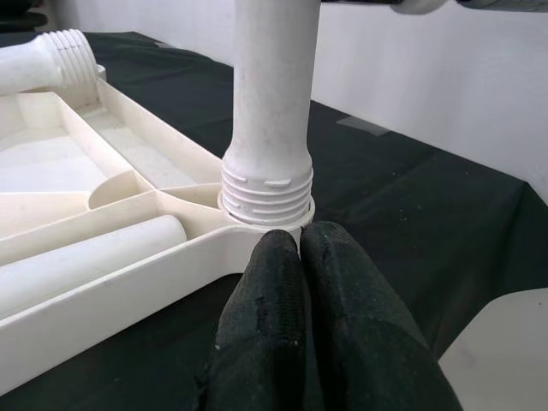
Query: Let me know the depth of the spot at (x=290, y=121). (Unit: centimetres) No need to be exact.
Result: 19 cm
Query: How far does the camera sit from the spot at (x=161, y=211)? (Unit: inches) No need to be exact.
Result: 9 in
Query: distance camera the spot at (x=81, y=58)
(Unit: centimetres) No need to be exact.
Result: 40 cm
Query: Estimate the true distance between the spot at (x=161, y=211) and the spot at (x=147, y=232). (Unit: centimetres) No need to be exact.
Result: 2 cm
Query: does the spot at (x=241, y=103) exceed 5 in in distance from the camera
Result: yes
